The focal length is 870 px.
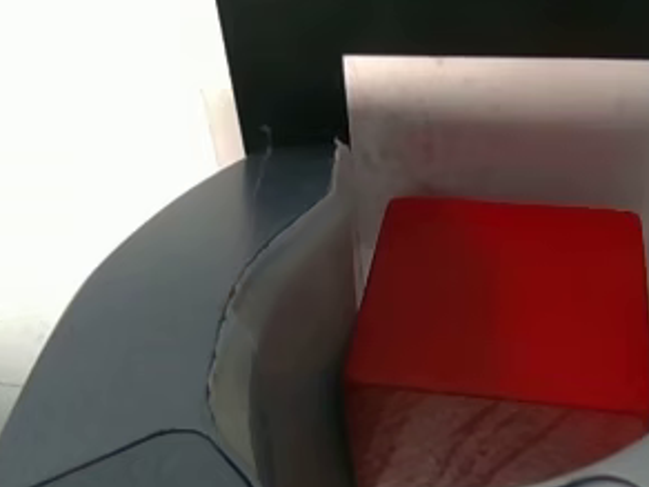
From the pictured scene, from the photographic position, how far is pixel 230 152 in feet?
0.482

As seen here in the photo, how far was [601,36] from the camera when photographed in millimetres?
121

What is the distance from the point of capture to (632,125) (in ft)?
0.427

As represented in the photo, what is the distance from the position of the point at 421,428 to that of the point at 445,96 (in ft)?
0.165

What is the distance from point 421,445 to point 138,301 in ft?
0.153

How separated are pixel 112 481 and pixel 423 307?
2.30 inches

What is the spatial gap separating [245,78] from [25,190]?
52mm

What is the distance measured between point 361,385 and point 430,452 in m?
0.014

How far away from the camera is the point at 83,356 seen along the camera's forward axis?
0.085 m

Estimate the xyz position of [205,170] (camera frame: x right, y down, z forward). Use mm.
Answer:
(-20, -13, 150)

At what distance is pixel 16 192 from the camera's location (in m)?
0.162

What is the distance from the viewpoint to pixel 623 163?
0.444 feet

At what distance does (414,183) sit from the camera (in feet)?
0.477

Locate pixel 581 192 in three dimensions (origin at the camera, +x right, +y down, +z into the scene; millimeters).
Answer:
(42, -8, 141)

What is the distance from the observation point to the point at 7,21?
0.444 feet

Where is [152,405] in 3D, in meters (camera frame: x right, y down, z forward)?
(-0.015, 0.015, 0.079)

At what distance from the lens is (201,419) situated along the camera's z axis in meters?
0.077
